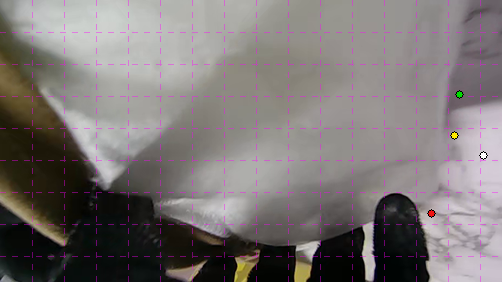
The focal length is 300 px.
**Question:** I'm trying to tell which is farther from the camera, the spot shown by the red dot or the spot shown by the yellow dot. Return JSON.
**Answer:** {"value": "spot shown by the red dot"}

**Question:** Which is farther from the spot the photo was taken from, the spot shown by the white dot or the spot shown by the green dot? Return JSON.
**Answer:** {"value": "spot shown by the white dot"}

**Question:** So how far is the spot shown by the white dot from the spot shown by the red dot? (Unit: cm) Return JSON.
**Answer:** {"value_cm": 8.9}

